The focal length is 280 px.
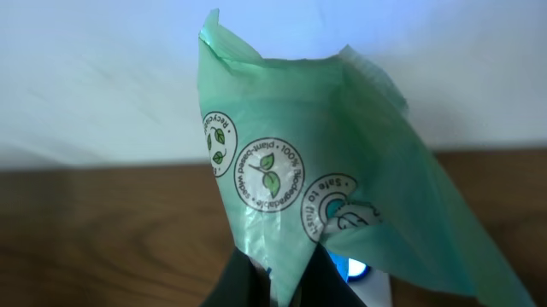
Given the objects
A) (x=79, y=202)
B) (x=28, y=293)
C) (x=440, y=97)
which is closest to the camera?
(x=440, y=97)

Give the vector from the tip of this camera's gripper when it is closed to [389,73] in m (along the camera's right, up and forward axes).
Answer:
(0.089, 0.094, 0.112)

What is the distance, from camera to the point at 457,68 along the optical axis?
196 mm

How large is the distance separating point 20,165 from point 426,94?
1.792 ft

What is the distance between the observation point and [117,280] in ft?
0.949

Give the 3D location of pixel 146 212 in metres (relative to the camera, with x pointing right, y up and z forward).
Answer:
(-0.149, -0.072, 0.330)

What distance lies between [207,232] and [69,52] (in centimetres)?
20.5

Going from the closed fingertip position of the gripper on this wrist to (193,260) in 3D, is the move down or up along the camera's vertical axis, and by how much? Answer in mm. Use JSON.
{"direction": "down", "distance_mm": 75}

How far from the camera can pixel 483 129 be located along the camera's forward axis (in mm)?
244

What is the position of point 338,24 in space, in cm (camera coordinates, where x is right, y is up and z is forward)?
(4.4, 8.3, 17.9)

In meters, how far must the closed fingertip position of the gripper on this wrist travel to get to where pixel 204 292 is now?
0.201

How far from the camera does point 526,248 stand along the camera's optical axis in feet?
0.700

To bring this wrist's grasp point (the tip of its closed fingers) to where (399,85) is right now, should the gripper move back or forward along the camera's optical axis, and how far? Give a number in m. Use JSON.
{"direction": "forward", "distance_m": 0.119}

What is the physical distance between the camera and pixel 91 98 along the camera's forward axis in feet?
0.880

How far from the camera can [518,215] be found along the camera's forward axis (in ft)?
0.747

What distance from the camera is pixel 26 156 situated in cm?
39.0

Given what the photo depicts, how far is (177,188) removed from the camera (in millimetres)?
339

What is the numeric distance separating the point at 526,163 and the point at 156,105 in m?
0.346

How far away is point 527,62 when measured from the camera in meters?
0.187

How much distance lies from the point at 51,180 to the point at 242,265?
18.55 inches

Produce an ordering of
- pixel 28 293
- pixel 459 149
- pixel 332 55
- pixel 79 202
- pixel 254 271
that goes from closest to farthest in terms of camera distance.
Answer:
pixel 254 271 < pixel 332 55 < pixel 459 149 < pixel 28 293 < pixel 79 202

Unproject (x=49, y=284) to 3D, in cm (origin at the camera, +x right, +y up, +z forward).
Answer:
(-24.9, -14.9, 30.9)

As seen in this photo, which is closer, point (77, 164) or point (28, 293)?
point (28, 293)

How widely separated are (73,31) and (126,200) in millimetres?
211

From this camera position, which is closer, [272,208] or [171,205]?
[272,208]

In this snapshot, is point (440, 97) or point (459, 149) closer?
point (440, 97)

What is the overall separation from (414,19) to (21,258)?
0.484 m
